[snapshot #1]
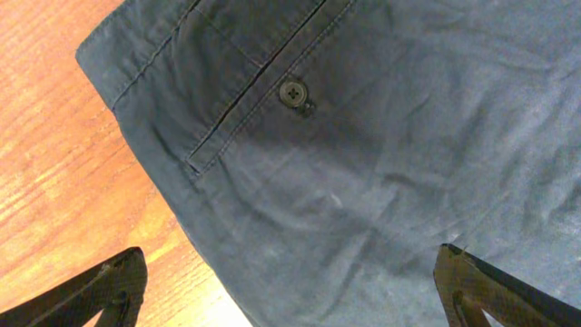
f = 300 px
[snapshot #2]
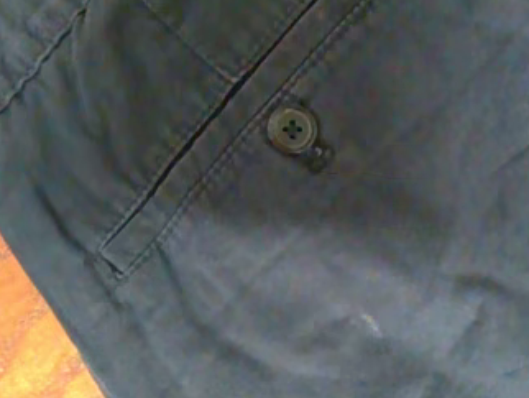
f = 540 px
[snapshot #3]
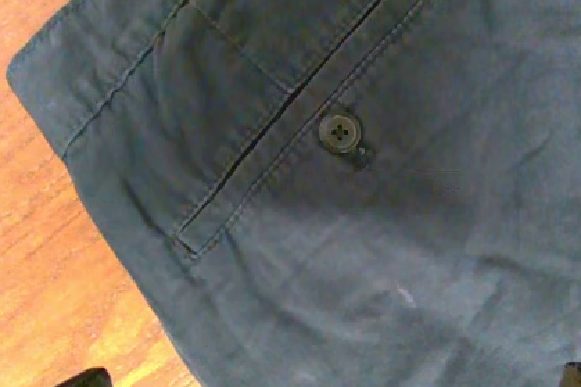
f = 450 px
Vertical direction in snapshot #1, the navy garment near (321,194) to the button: up.
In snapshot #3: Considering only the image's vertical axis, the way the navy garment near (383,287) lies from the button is down.
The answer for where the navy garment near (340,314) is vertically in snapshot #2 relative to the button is down.
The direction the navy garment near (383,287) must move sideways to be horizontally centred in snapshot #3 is left.
